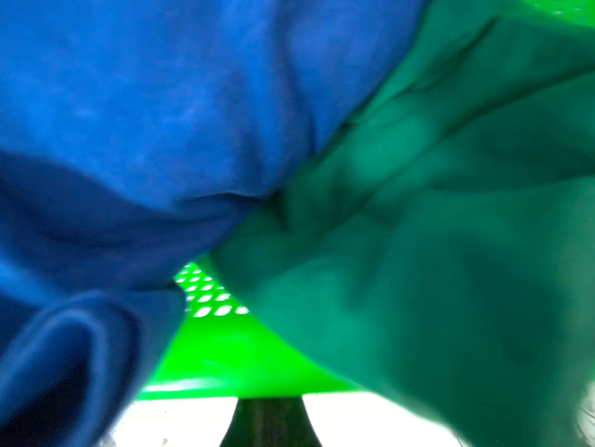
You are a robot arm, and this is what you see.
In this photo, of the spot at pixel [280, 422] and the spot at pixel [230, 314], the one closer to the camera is the spot at pixel [280, 422].
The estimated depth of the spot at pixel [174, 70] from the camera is 6.1 cm.
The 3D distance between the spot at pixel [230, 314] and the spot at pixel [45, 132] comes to 8.0 cm.
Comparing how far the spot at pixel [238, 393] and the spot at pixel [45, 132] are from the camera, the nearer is the spot at pixel [45, 132].
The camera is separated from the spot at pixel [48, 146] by 5.6 cm.
